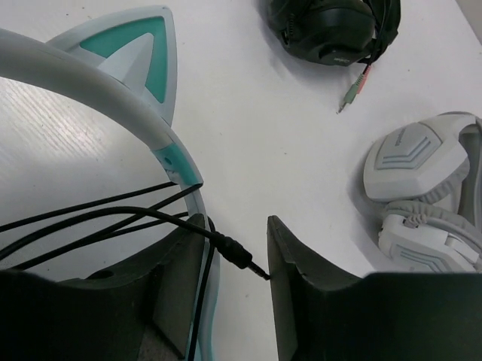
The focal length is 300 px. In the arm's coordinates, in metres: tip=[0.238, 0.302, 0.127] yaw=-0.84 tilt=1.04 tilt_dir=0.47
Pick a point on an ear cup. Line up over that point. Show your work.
Ear cup: at (449, 184)
Where the gripper would land: (187, 215)
Gap right in the image ≈ 0.234 m
Gap up in the image ≈ 0.029 m
Image right, in the arm's axes = (cos(yaw), sin(yaw)) = (cos(-0.84), sin(-0.84)) = (0.667, -0.745)
Image up, in the arm's axes = (-sin(yaw), cos(yaw)) = (0.745, 0.667)
Move = gap right * image right + gap up * image up = 0.234 * (0.667, -0.745) + 0.029 * (0.745, 0.667) = (0.178, -0.155) m
New position = tip + move = (0.238, 0.302) + (0.178, -0.155) = (0.416, 0.147) m
Length of the move = sqrt(0.178^2 + (-0.155)^2) = 0.236 m
Lined up already (within 0.02 m)? 0.236 >= 0.02, so no
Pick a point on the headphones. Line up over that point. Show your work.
Headphones: at (324, 31)
Where the gripper would land: (187, 215)
Gap right in the image ≈ 0.109 m
Gap up in the image ≈ 0.167 m
Image right, in the arm's axes = (cos(yaw), sin(yaw)) = (cos(-0.84), sin(-0.84)) = (0.667, -0.745)
Image up, in the arm's axes = (-sin(yaw), cos(yaw)) = (0.745, 0.667)
Move = gap right * image right + gap up * image up = 0.109 * (0.667, -0.745) + 0.167 * (0.745, 0.667) = (0.197, 0.030) m
New position = tip + move = (0.238, 0.302) + (0.197, 0.030) = (0.435, 0.332) m
Length of the move = sqrt(0.197^2 + 0.030^2) = 0.199 m
Lined up already (within 0.02 m)? 0.199 >= 0.02, so no
